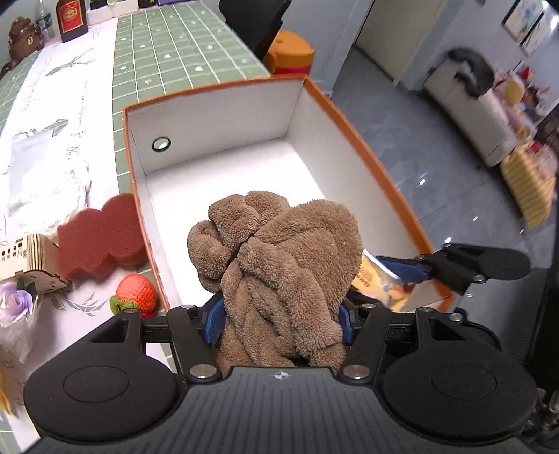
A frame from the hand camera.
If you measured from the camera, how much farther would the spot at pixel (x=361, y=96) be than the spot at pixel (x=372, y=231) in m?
1.465
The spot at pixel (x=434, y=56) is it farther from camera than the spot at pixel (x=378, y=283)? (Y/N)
Y
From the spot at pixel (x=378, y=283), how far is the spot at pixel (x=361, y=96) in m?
1.962
